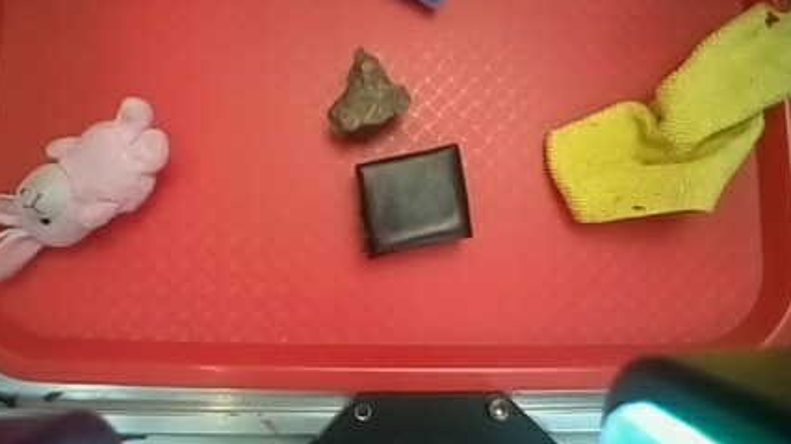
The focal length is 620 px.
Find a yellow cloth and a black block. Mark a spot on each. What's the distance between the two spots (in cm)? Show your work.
Yellow cloth: pixel (678, 130), depth ≈ 29.6 cm
Black block: pixel (413, 197), depth ≈ 28.8 cm
Gap across the image ≈ 13.5 cm
Depth gap = 29.6 − 28.8 = 0.8 cm
Total distance = √(gap across the image² + depth gap²) = √(13.5² + 0.8²) = 13.5 cm
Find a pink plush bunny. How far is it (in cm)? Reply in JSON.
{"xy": [75, 184], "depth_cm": 28.0}
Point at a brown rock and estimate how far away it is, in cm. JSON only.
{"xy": [368, 95], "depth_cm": 29.5}
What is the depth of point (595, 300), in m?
0.307
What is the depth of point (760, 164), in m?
0.312
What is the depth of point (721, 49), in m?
0.301
